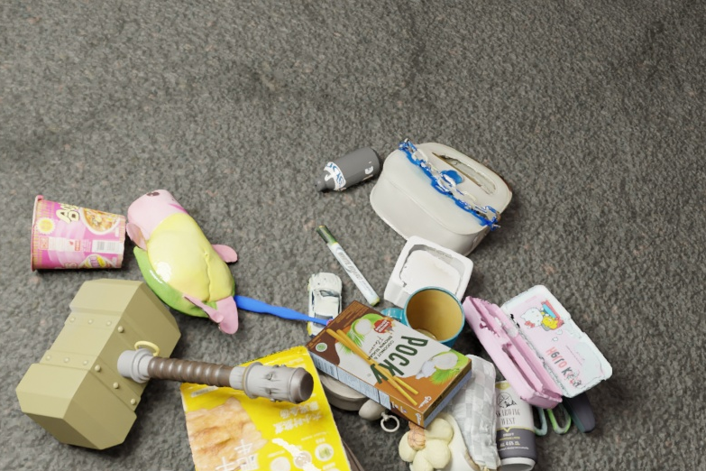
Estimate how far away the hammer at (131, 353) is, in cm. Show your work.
Edges: (18, 383), (313, 383)
Actual size across the line of sight ~ 33.3 cm
Size in the image = 313 - 18 = 295 px
Focal length ~ 830 px
Distance from the camera = focal length * actual size / size in the image = 830 * 33.3 / 295 = 93.7 cm
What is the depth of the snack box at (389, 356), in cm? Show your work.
Edges: (326, 325), (453, 397)
Actual size across the line of sight ~ 18.1 cm
Size in the image = sqrt((453 - 326)**2 + (397 - 325)**2) = 146 px
Distance from the camera = focal length * actual size / size in the image = 830 * 18.1 / 146 = 102.9 cm
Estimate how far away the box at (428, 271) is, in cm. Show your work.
Edges: (394, 265), (465, 294)
Actual size across the line of sight ~ 10.8 cm
Size in the image = sqrt((465 - 394)**2 + (294 - 265)**2) = 77 px
Distance from the camera = focal length * actual size / size in the image = 830 * 10.8 / 77 = 116.4 cm
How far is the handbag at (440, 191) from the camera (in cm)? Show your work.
Edges: (382, 163), (499, 222)
Actual size across the line of sight ~ 19.9 cm
Size in the image = sqrt((499 - 382)**2 + (222 - 163)**2) = 131 px
Distance from the camera = focal length * actual size / size in the image = 830 * 19.9 / 131 = 126.1 cm
